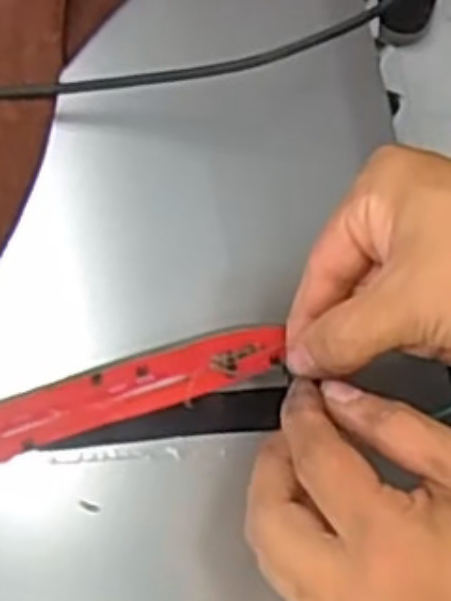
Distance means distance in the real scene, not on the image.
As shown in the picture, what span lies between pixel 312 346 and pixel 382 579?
9.6 centimetres

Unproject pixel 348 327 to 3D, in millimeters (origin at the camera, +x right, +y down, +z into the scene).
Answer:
(46, 10, 407)

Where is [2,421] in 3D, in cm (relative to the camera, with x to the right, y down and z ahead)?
(-8.7, 4.7, 41.9)

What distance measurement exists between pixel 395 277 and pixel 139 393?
0.379 ft

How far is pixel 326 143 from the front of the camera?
613mm

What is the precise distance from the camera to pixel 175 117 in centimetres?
59.6

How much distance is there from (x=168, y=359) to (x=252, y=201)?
0.703ft

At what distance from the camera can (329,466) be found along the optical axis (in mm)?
388

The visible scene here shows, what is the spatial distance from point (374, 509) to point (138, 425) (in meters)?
0.116

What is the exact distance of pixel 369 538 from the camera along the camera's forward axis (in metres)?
0.367

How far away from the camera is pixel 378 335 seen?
1.322 ft

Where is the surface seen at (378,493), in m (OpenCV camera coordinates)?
(0.052, 0.065, 0.376)

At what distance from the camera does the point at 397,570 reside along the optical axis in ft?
1.182

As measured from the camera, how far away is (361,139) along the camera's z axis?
611 millimetres

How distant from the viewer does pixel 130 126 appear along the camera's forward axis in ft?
1.961

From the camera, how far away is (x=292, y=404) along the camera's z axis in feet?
1.374
